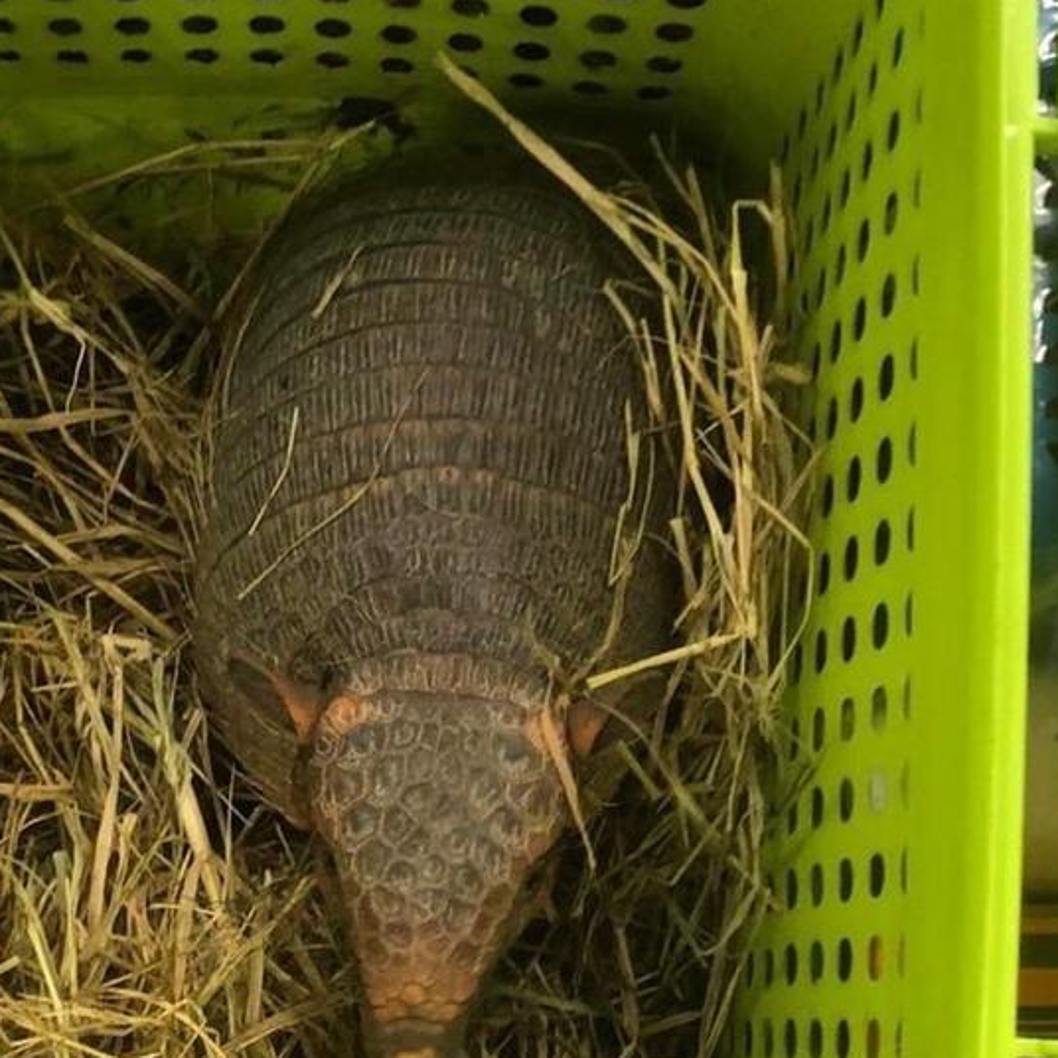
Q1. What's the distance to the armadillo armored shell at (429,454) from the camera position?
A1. About 76cm

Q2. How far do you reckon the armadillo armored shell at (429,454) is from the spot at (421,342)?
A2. About 3cm

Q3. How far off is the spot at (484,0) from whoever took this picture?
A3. About 80cm

